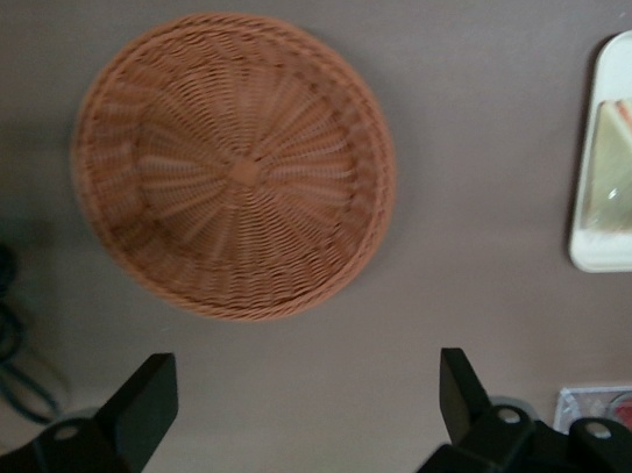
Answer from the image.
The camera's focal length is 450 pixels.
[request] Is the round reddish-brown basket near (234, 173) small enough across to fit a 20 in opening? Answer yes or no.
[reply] yes
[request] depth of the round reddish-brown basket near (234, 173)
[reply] 459 mm
